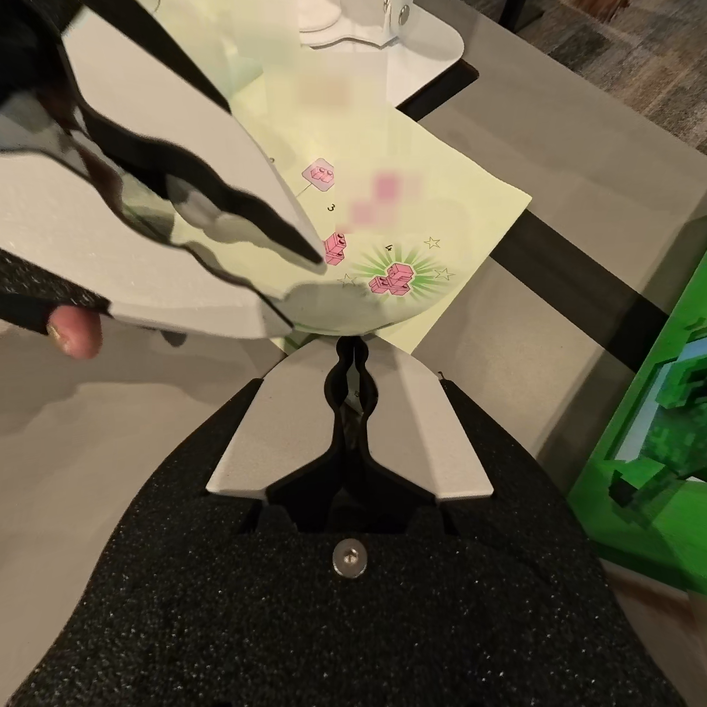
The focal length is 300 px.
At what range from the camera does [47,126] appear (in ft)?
0.31

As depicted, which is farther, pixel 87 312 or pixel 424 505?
pixel 87 312

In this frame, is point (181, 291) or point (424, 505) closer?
point (424, 505)

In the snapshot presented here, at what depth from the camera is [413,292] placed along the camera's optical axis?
167mm

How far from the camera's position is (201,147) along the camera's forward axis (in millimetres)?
95

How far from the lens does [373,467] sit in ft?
0.23

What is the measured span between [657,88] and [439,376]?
7.036ft

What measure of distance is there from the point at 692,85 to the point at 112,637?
2419 mm

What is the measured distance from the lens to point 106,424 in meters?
0.14

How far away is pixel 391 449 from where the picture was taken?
0.238ft

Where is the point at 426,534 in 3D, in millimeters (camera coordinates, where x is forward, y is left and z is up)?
(56, -14, -34)

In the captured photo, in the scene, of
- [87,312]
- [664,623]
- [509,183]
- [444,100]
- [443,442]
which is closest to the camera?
[443,442]

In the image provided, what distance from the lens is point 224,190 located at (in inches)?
3.91

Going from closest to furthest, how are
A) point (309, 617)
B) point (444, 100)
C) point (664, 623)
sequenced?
point (309, 617) < point (664, 623) < point (444, 100)

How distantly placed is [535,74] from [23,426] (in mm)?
404

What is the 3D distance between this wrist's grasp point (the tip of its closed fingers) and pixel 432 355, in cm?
4.6

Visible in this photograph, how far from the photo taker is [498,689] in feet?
0.12

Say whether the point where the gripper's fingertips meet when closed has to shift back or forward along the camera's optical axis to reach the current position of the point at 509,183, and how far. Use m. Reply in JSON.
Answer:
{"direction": "forward", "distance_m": 0.056}

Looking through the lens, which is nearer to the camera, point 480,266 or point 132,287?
point 132,287

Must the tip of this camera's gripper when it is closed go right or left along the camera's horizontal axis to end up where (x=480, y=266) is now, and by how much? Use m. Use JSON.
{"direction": "right", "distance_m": 0.076}

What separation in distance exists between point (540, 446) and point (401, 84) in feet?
0.85

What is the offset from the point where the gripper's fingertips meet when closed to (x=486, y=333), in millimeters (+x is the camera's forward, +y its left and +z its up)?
(21, -74, 1)

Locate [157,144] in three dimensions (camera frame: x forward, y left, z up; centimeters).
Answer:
(9.0, 6.0, 6.3)

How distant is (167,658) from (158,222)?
192 millimetres

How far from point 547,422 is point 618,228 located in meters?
0.15

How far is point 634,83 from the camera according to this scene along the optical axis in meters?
1.33

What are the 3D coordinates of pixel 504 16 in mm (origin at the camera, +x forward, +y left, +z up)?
(1287, -656, 1464)
